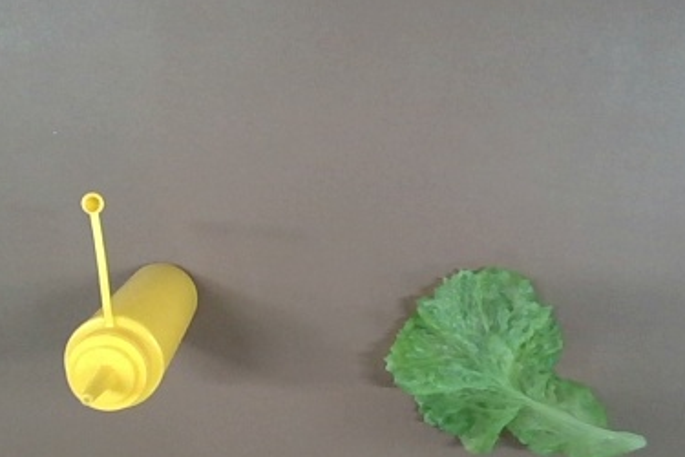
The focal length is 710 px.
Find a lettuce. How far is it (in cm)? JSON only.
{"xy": [474, 353], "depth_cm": 46.1}
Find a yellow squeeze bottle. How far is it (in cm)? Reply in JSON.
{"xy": [117, 357], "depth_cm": 32.3}
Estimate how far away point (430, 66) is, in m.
0.442
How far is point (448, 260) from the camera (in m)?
0.468
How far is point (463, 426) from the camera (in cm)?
48.4
